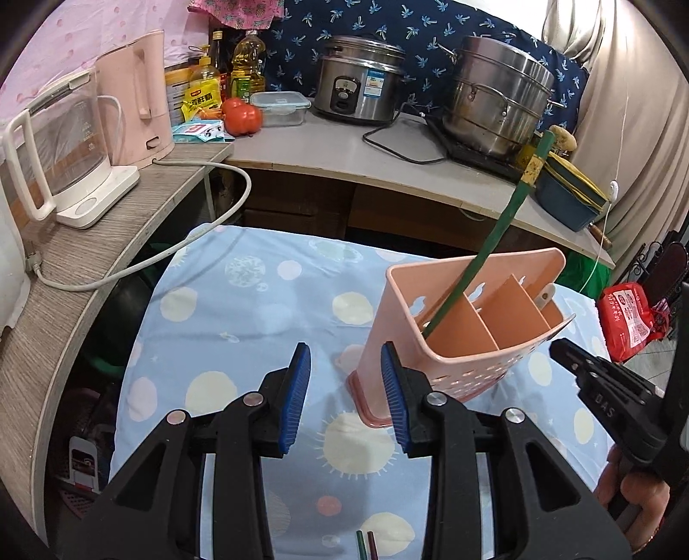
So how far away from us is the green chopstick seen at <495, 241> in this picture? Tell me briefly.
Roughly 139 mm from the viewpoint.
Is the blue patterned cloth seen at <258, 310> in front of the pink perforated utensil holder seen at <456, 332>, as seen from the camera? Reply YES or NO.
NO
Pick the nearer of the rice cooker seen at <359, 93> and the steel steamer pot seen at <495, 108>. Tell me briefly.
It looks like the steel steamer pot is nearer.
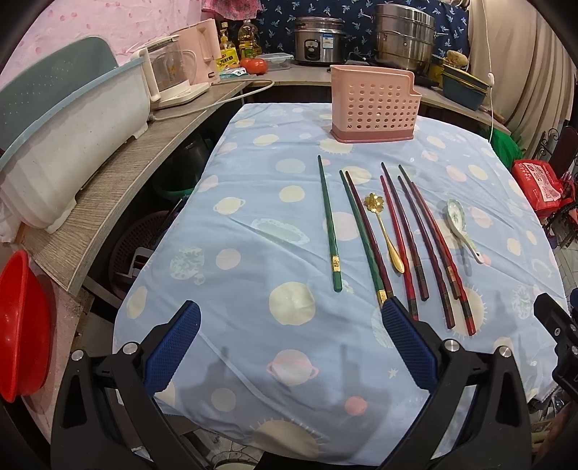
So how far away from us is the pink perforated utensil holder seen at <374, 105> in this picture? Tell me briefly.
Roughly 335 mm from the viewpoint.
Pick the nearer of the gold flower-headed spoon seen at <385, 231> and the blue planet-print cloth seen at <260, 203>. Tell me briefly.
It looks like the gold flower-headed spoon is nearer.
